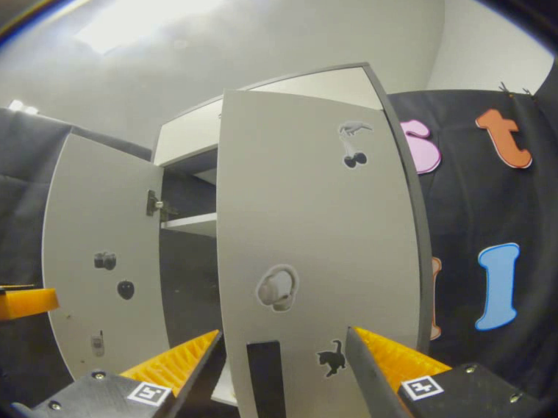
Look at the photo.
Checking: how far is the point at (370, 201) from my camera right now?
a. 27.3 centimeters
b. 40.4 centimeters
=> a
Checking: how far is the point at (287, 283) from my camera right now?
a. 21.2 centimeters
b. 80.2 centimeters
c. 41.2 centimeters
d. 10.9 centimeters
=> a
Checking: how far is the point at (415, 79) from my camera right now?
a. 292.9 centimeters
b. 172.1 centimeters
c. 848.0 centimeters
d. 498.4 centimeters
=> b
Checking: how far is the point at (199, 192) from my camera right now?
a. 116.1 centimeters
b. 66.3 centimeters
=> b
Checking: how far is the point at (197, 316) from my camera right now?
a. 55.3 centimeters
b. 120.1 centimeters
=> a
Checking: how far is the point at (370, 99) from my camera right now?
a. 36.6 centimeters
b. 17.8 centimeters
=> a
